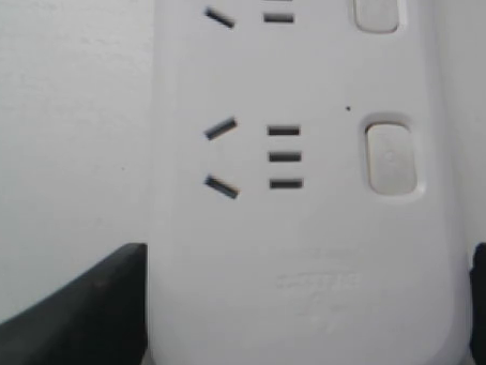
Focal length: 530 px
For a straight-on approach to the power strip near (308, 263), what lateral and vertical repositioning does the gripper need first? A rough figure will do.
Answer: Left by 0 centimetres, then up by 1 centimetre
